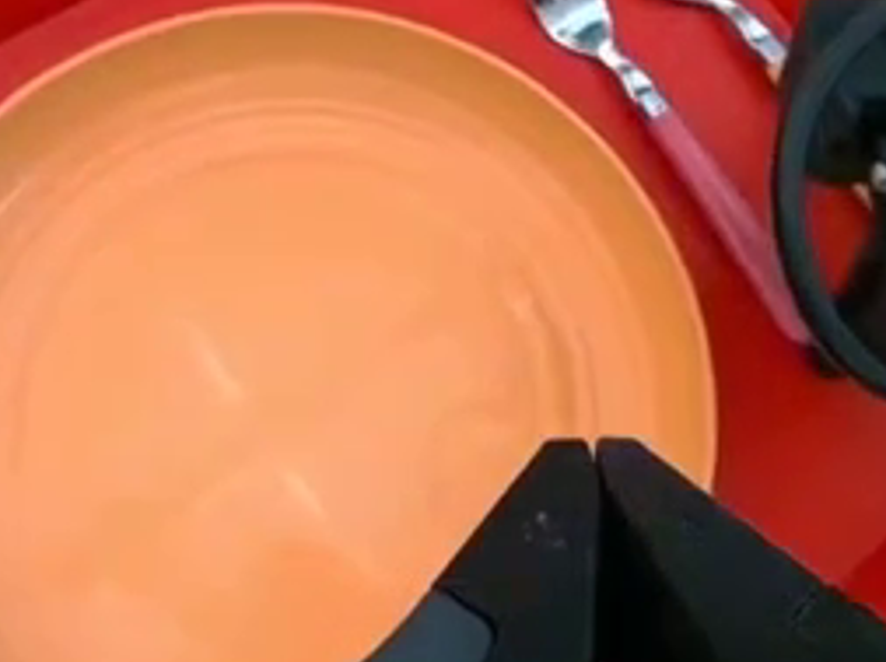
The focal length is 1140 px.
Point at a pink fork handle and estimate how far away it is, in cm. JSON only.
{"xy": [737, 225], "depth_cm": 40.0}
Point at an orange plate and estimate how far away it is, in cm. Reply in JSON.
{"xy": [285, 274], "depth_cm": 36.6}
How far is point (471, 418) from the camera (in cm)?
36.1
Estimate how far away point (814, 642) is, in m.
0.064
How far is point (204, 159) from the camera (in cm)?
36.1
